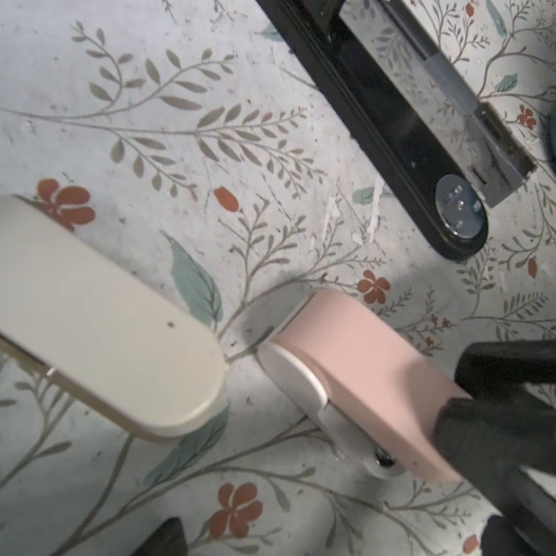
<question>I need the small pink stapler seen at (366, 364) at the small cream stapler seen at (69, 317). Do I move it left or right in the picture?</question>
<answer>left</answer>
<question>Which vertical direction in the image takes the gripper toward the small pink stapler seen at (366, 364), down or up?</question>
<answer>up</answer>
